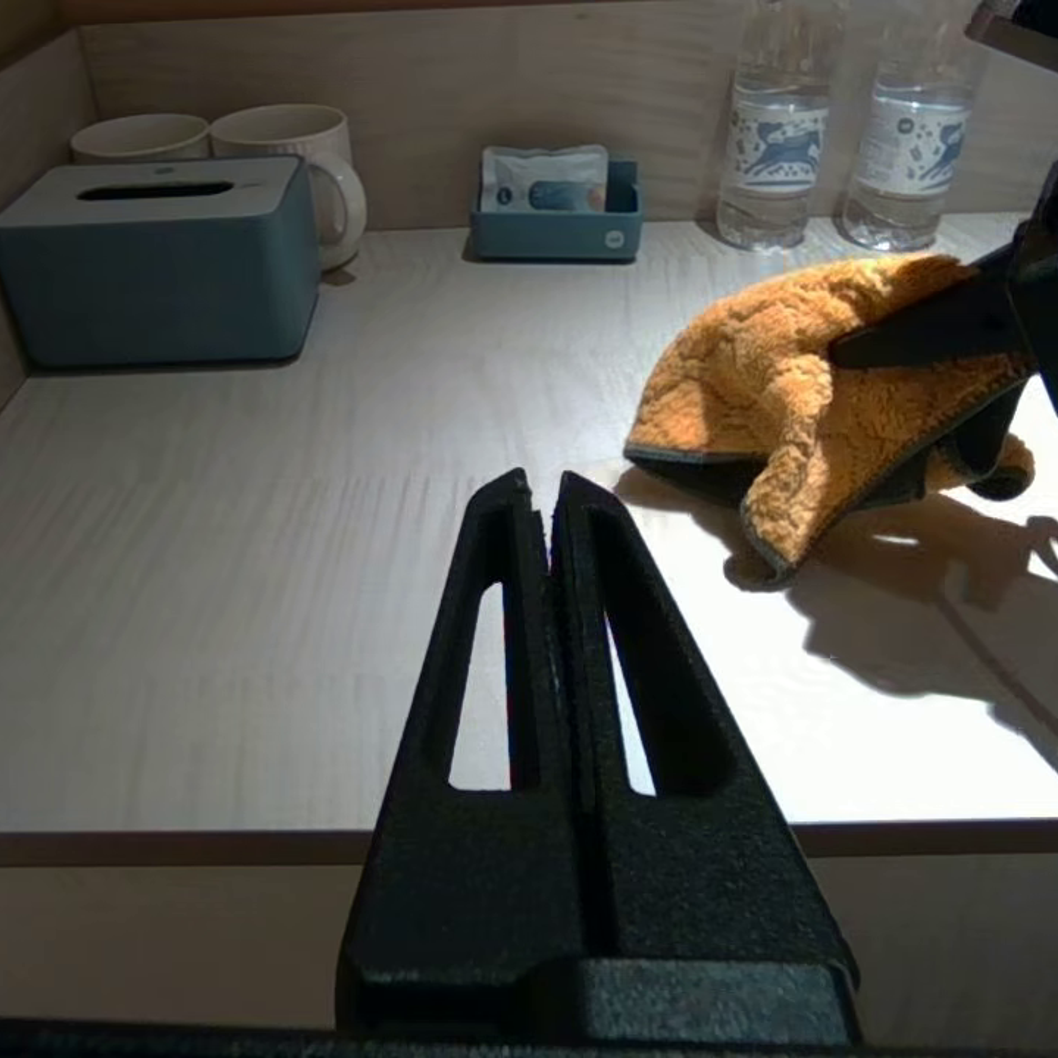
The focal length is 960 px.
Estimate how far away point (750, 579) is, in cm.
39.7
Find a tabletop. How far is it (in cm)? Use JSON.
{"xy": [175, 587], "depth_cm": 41.2}
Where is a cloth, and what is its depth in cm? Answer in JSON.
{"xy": [807, 384], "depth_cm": 37.8}
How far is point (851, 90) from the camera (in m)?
0.636
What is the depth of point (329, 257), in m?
0.641
